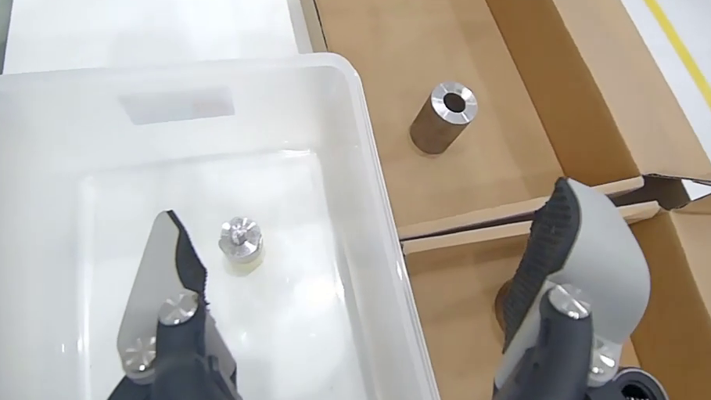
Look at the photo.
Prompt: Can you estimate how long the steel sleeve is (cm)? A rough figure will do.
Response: My estimate is 6cm.

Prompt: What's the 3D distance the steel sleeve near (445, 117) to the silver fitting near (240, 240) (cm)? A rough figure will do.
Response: roughly 16cm

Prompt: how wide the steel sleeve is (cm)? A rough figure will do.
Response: Around 3cm, I'd say.

